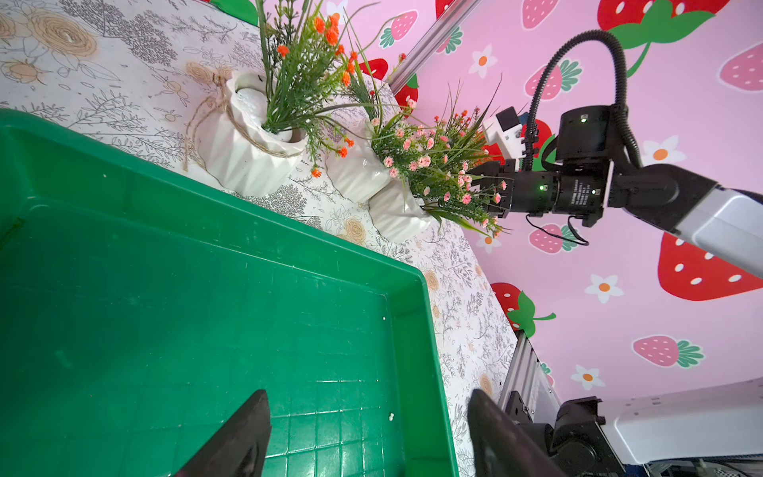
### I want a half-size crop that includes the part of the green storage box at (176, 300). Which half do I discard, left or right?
right

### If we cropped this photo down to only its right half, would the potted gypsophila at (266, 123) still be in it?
no

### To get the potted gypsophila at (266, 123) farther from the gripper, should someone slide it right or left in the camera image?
left

